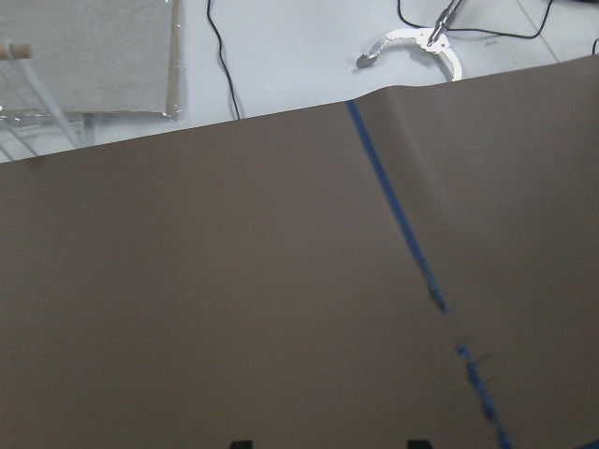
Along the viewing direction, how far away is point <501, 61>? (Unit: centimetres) 68.1
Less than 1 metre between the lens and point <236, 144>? yes
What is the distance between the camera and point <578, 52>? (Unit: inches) 27.7
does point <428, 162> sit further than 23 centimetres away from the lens yes
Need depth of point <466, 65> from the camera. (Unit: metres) 0.671
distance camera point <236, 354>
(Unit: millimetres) 376
